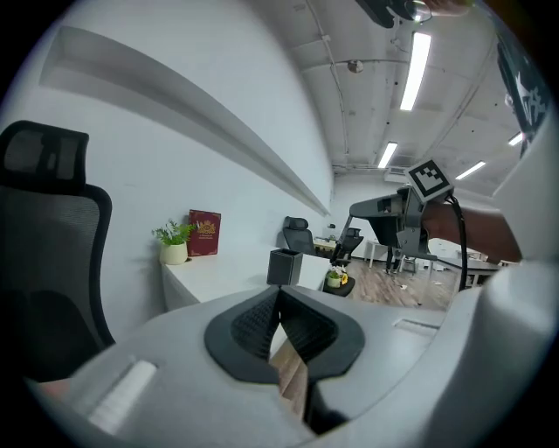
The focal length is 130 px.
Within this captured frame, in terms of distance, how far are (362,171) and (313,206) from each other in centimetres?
310.4

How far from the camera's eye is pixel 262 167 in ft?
3.472

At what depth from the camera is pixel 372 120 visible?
2035 mm

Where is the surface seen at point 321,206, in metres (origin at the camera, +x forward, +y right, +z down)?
(3.018, 1.004, -0.351)

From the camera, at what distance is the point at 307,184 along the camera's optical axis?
5.591 feet

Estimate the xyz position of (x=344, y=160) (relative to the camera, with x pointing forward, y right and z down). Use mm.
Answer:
(3643, 2028, -1907)

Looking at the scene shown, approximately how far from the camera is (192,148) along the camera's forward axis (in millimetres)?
532

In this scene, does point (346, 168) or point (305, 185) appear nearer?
point (305, 185)

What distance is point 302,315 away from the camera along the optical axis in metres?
0.078

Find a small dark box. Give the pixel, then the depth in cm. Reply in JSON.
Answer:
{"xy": [284, 267], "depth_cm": 40.2}

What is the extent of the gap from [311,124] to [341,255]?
2229 mm

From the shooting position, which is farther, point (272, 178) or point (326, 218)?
point (326, 218)

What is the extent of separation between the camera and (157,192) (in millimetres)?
430

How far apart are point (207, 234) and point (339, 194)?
189.61 inches

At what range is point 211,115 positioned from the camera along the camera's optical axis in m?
0.528

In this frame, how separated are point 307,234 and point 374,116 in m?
2.835

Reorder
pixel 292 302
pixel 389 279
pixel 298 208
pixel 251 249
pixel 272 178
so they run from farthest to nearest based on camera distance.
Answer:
1. pixel 389 279
2. pixel 298 208
3. pixel 272 178
4. pixel 251 249
5. pixel 292 302

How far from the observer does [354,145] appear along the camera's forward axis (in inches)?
119.55
